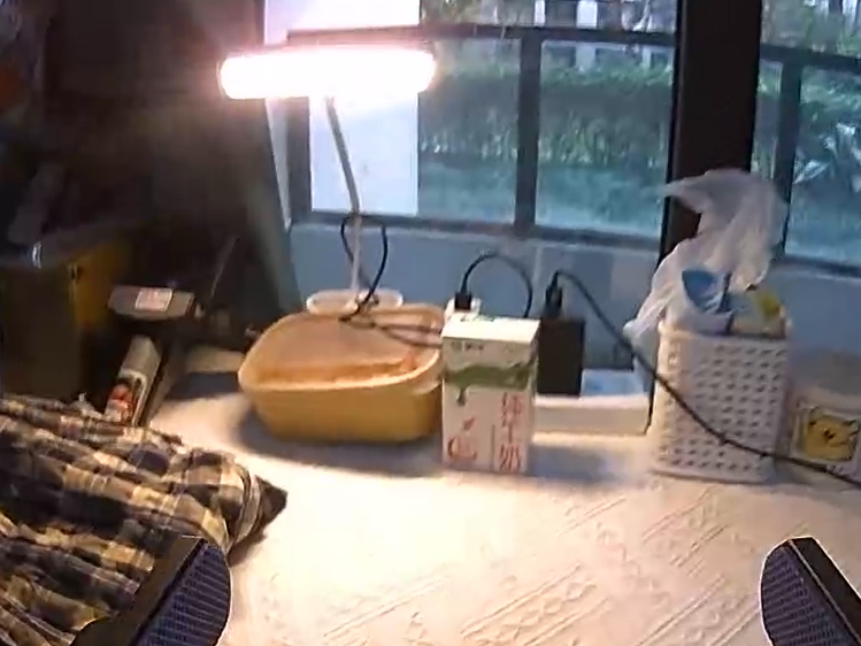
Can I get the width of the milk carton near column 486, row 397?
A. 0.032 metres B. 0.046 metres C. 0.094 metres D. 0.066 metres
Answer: D
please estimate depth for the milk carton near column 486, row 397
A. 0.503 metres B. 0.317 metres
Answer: A
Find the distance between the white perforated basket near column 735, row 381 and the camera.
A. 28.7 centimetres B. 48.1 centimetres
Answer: B
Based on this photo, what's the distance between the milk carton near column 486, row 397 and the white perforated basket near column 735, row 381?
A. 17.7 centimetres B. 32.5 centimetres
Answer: A
